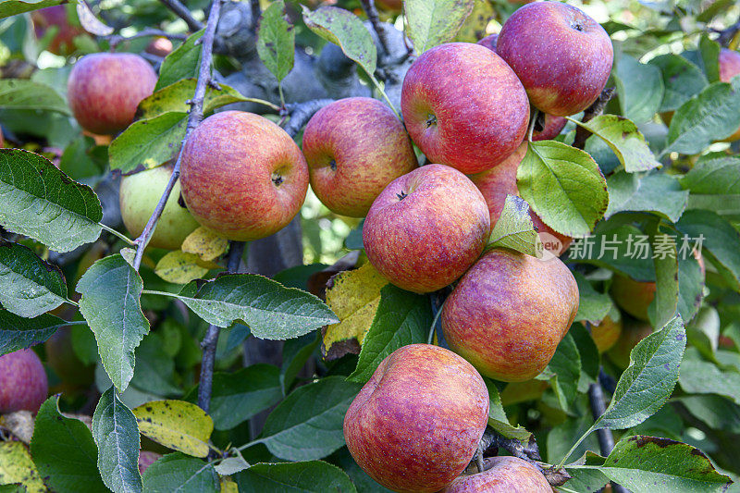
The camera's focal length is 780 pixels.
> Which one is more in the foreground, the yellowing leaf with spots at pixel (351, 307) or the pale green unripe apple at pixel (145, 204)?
yellowing leaf with spots
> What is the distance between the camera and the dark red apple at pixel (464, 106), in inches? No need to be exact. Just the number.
17
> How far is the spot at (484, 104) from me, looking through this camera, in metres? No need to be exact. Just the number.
0.43
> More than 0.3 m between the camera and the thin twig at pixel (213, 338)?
Yes
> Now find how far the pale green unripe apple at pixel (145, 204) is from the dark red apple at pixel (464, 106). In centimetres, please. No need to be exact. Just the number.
23
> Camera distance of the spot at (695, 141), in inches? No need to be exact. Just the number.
23
